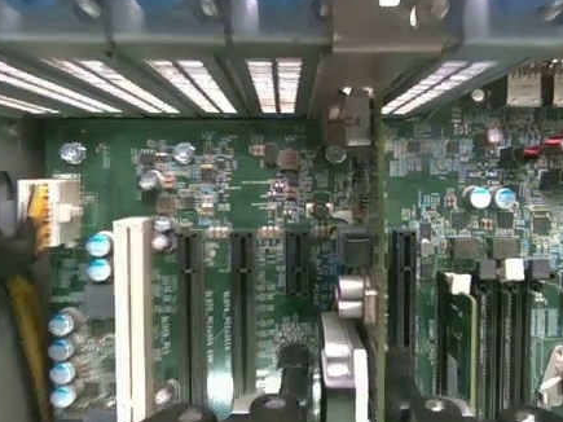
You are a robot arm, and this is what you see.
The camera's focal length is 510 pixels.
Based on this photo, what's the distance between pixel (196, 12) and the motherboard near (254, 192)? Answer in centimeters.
11
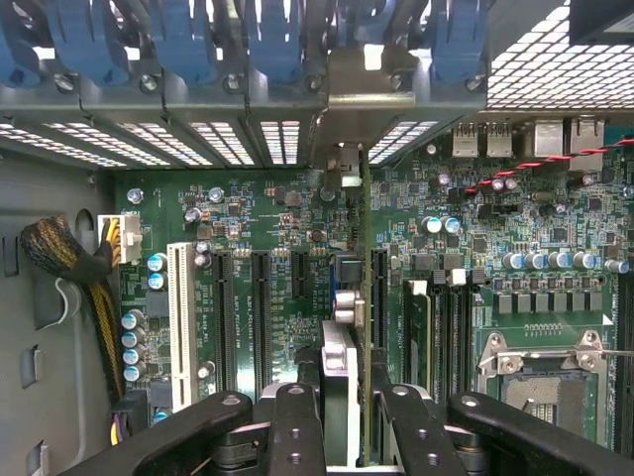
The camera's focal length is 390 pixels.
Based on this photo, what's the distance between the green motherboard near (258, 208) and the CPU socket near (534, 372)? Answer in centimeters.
18
